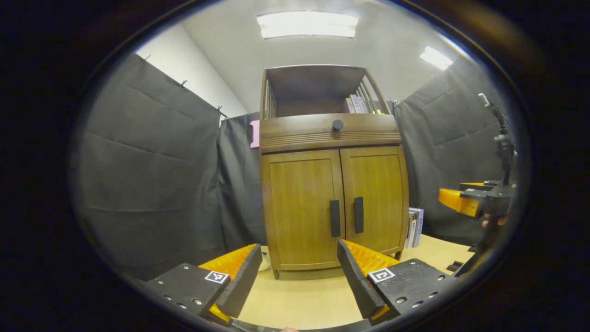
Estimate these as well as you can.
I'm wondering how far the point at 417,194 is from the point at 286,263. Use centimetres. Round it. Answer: I get 83 cm.
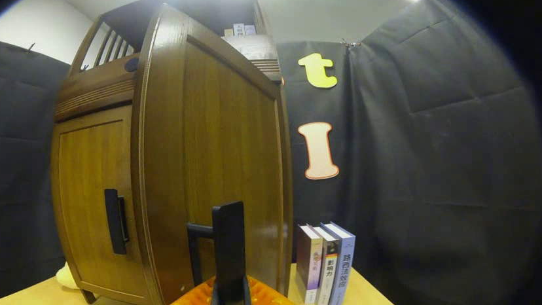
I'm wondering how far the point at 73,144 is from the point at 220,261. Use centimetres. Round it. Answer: I get 47 cm.
